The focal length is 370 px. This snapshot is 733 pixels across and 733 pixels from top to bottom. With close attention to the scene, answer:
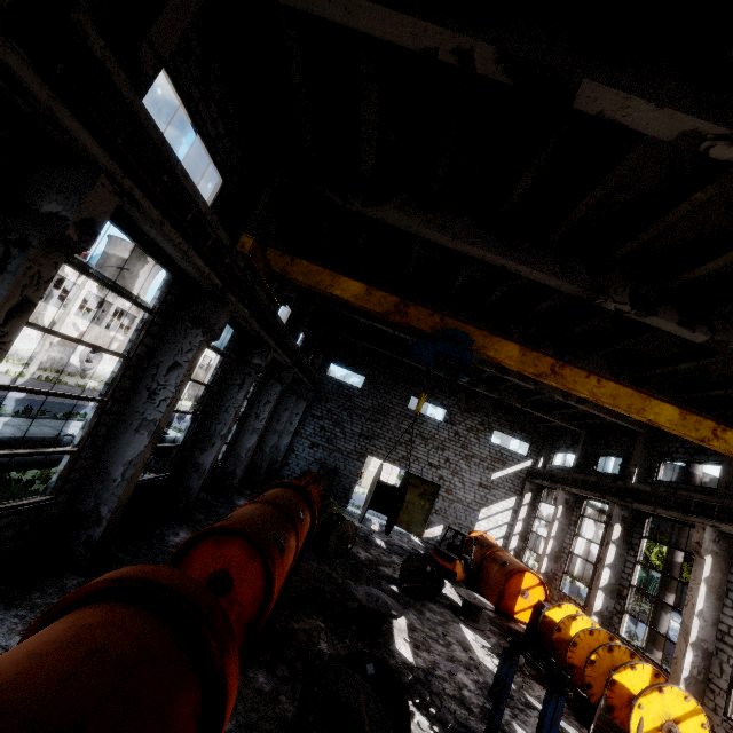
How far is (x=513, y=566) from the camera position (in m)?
17.1

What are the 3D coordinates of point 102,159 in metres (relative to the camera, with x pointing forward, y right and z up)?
(4.31, -3.11, 2.43)

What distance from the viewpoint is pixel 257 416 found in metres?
17.0

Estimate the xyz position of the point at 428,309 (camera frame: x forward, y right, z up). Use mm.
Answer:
(10273, 1750, 1589)

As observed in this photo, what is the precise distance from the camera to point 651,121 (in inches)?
196

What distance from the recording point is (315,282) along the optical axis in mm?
10344

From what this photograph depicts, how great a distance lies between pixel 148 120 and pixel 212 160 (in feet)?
11.4

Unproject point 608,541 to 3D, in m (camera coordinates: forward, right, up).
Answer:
(16.45, 10.87, -7.84)

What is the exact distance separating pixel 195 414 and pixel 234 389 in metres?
1.57

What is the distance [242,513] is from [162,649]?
16.7ft

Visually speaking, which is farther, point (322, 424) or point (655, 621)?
point (322, 424)

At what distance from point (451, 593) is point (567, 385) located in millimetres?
11436

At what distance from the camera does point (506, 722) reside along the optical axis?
8.63 meters

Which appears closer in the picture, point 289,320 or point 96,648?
point 96,648

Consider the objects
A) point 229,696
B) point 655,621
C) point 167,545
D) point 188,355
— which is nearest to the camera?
point 229,696

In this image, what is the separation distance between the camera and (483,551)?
19.9 meters

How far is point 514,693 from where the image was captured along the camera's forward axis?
10078mm

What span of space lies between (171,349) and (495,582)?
1728 cm

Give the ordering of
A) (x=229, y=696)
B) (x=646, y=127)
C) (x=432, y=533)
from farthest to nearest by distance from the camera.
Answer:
1. (x=432, y=533)
2. (x=646, y=127)
3. (x=229, y=696)

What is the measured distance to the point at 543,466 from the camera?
2559cm

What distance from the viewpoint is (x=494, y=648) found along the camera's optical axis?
12234 mm

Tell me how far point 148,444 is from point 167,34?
728 centimetres

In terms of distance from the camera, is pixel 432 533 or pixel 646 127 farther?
pixel 432 533
